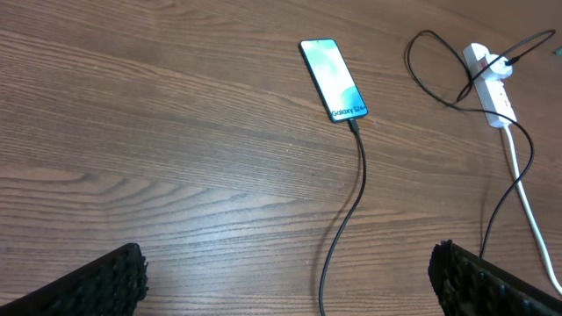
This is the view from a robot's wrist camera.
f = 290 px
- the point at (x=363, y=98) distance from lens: 50cm
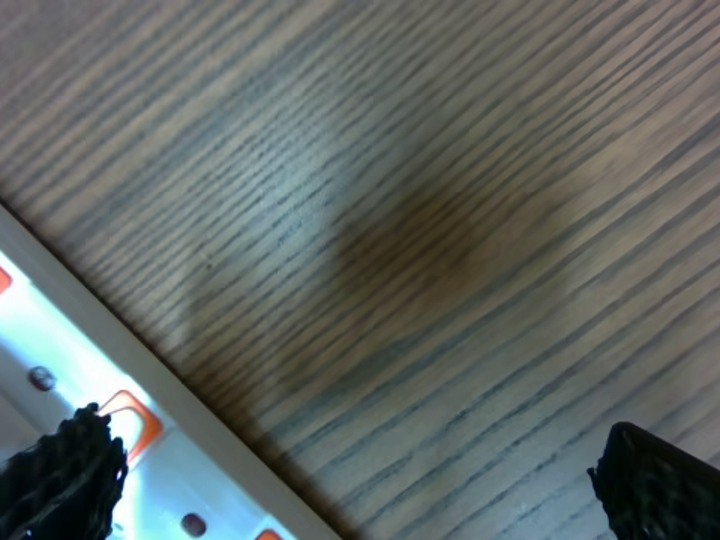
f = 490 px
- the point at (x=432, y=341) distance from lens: 14cm
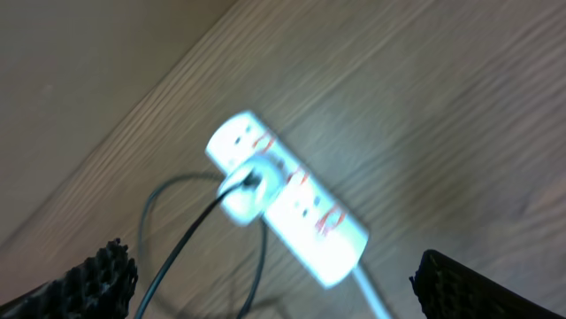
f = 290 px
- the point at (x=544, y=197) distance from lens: 25cm
